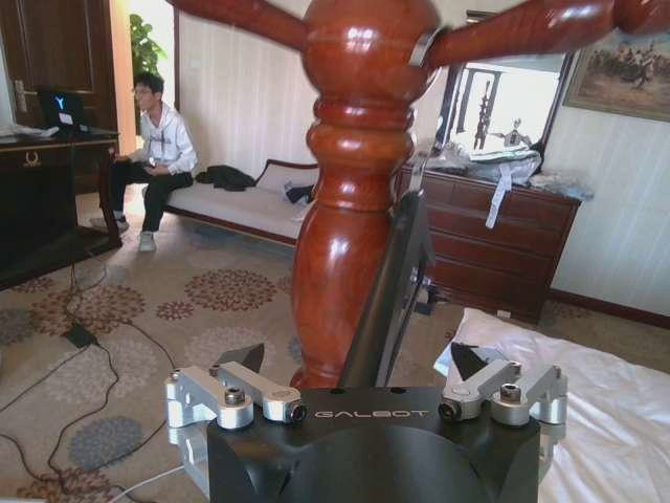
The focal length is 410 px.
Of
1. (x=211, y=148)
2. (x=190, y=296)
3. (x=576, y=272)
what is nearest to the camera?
(x=190, y=296)

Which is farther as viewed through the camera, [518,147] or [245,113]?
[245,113]

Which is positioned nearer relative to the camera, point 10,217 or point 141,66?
point 10,217

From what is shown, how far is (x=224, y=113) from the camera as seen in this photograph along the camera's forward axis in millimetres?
3669

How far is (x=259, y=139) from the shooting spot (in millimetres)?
3642

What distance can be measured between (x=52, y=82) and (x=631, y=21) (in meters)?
4.416

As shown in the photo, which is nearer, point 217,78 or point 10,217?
point 10,217

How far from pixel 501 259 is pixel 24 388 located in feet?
8.971

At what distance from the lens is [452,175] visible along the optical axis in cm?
276.1

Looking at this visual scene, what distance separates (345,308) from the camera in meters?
0.293

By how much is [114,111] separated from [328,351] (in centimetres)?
469.2

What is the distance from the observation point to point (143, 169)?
10.366 feet

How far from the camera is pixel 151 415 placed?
168.1 centimetres

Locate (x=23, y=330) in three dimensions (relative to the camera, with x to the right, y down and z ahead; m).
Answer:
(-1.575, 0.371, 2.047)

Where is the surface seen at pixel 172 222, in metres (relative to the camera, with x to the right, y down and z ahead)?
(-1.481, -0.305, 3.684)

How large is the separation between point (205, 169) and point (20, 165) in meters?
1.748

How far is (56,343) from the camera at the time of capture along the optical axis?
1993mm

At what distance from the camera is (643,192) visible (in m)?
2.837

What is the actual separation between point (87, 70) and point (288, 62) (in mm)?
1960

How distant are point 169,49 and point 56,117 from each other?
5.926 feet

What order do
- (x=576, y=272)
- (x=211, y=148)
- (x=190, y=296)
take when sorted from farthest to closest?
1. (x=211, y=148)
2. (x=576, y=272)
3. (x=190, y=296)

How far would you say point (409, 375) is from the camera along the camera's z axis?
215.4 cm

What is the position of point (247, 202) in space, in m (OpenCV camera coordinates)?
(-0.705, -0.423, 3.238)
